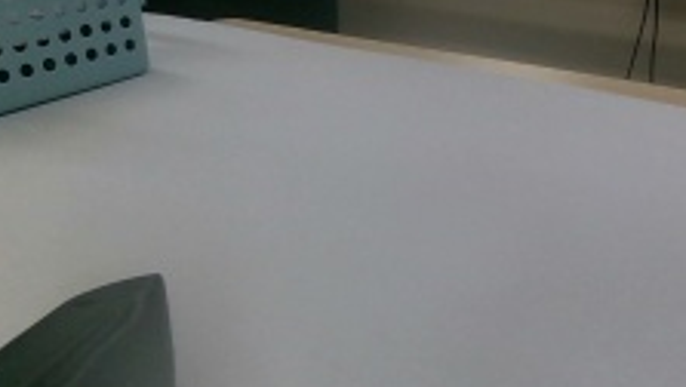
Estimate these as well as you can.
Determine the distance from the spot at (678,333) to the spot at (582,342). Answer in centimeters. Estimated: 3.3 cm.
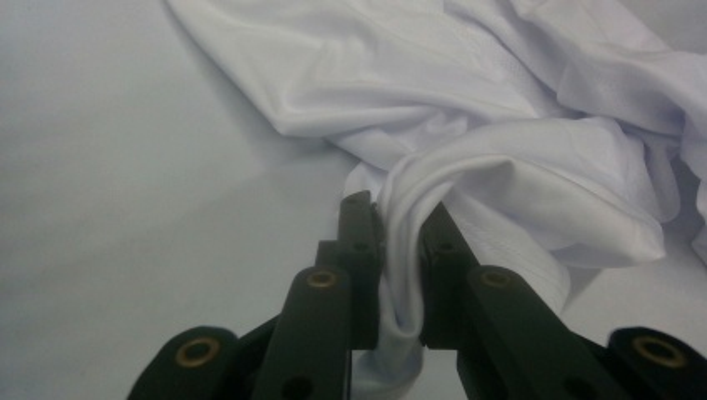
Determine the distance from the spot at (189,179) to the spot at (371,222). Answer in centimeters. Estimated: 9.6 cm.
